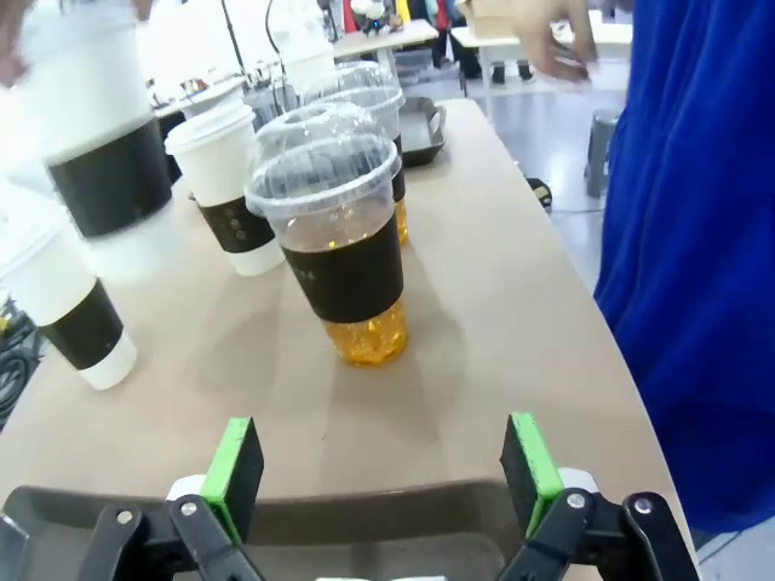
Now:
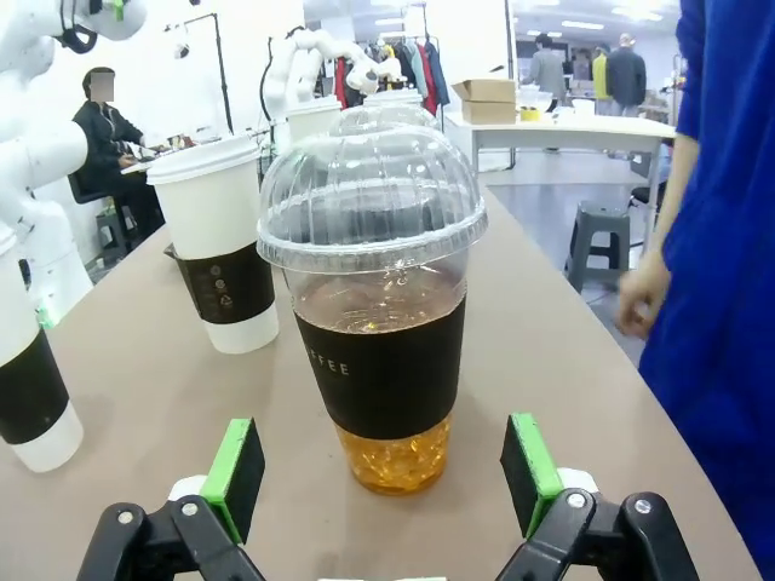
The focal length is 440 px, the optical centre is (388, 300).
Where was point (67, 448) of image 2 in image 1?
[124, 367]
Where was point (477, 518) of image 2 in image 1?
[430, 386]
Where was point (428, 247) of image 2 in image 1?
[354, 190]
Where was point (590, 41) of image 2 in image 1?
out of view
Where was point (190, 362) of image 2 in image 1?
[218, 287]
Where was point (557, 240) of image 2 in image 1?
[574, 148]
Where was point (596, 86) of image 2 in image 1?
out of view
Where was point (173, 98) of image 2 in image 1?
[179, 43]
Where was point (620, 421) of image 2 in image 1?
[558, 314]
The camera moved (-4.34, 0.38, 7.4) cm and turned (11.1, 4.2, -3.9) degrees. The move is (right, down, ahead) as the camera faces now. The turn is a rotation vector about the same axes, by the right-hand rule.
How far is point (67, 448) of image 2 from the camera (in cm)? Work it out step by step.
Same point in image 1: (124, 367)
Lens distortion: too large to triangulate
Depth ≈ 24.2 cm
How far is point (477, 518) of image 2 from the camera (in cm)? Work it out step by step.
Same point in image 1: (430, 386)
Lens distortion: too large to triangulate
Depth ≈ 20.1 cm
